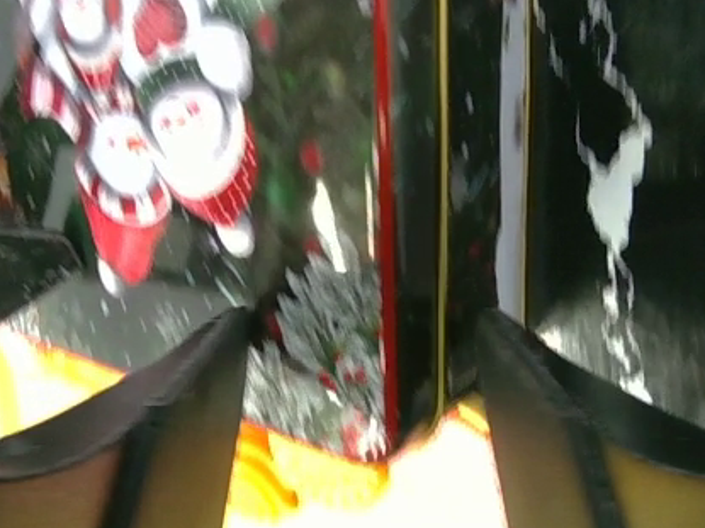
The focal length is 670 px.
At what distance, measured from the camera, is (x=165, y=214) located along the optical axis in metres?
0.161

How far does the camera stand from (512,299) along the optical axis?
6.57 inches

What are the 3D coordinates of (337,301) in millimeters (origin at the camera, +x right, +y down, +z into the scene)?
(-3, 7, 134)

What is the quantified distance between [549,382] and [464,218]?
0.164 feet

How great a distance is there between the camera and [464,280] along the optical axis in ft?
0.475

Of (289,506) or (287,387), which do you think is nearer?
(287,387)

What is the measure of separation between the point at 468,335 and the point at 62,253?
11.3 centimetres

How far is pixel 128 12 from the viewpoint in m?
0.152

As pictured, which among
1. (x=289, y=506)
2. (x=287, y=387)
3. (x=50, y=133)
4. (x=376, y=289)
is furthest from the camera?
(x=289, y=506)

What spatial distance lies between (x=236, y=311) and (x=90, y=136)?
66 millimetres

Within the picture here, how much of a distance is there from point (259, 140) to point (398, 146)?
32mm

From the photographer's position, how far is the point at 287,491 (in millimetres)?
241

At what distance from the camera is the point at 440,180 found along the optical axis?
131 millimetres

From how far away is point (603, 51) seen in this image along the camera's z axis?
0.494 ft

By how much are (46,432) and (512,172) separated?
0.374ft

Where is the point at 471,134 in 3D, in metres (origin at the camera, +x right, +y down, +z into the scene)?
(0.025, -0.027, 0.138)

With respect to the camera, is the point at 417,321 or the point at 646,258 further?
the point at 646,258

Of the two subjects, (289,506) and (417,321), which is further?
(289,506)

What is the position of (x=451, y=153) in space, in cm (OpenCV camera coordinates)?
(2.0, -2.2, 13.3)

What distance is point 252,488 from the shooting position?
0.241 m

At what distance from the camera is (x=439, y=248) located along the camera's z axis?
0.441 feet

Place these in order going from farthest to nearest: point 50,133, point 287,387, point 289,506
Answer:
point 289,506 → point 50,133 → point 287,387
